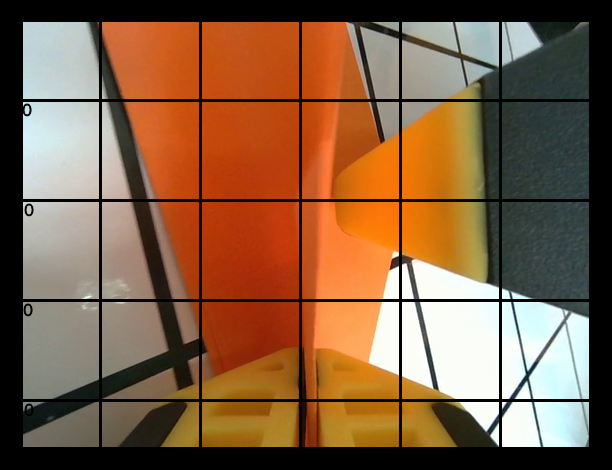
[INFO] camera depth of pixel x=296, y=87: 11.6 cm
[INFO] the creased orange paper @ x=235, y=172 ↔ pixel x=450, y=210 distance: 5.8 cm
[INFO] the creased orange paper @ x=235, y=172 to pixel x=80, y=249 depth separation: 2.6 cm
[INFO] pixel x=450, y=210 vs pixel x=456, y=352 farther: pixel x=456, y=352
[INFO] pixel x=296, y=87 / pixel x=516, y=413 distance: 21.3 cm
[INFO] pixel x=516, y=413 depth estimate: 19.9 cm
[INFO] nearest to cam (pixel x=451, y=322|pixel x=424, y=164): pixel x=424, y=164
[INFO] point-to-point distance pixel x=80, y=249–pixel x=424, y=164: 7.2 cm
